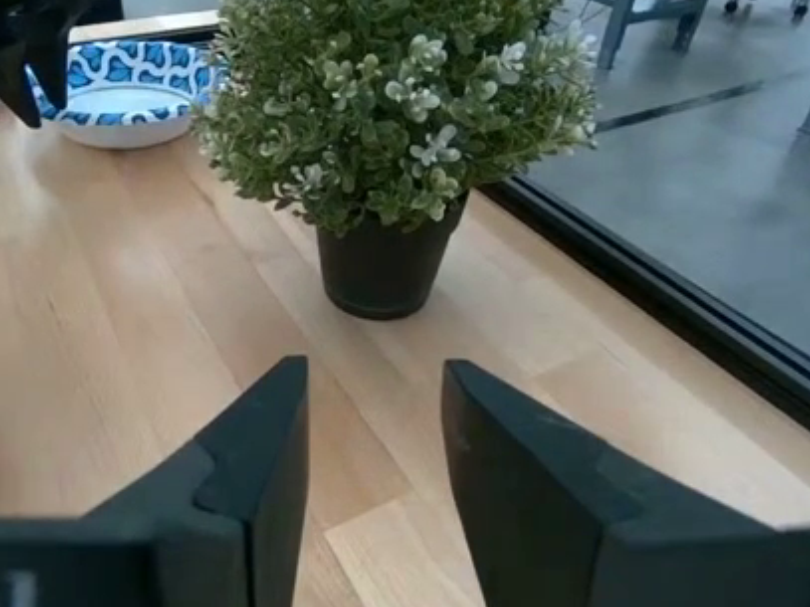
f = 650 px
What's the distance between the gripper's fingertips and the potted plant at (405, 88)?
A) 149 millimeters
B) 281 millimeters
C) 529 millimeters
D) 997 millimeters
A

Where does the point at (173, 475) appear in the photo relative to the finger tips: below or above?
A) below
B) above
A

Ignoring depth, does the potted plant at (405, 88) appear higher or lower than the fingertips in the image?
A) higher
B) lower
A

